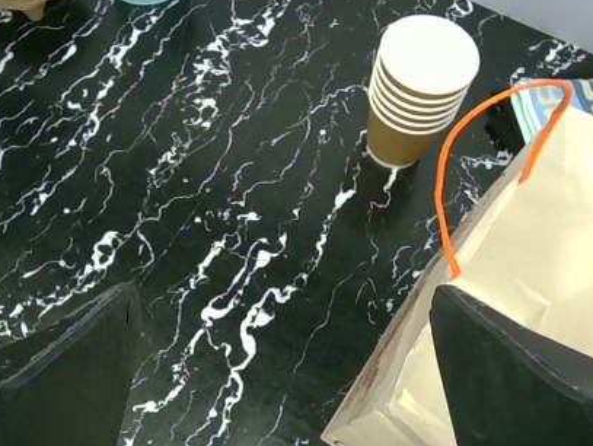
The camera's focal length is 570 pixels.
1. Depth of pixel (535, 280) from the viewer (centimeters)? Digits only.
50.7
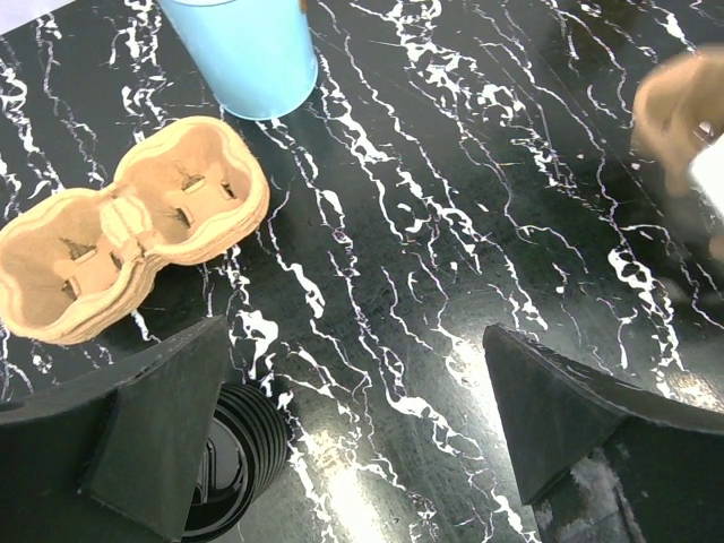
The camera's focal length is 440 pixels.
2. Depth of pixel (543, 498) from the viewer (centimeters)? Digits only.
10.3
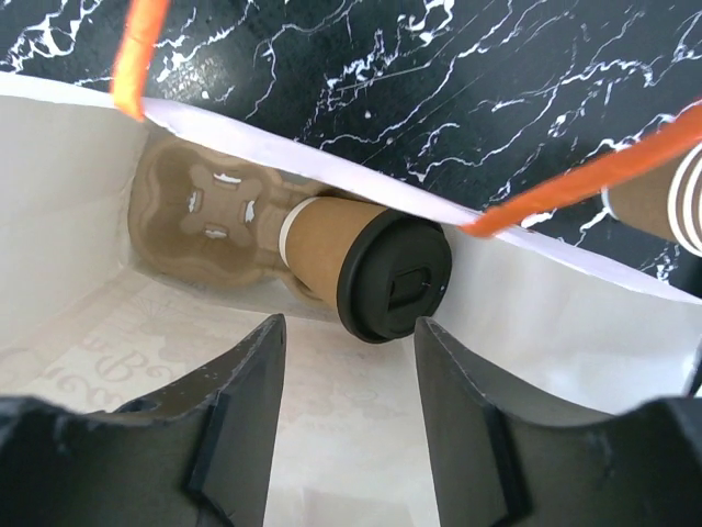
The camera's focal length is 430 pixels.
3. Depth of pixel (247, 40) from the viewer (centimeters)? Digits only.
32.1
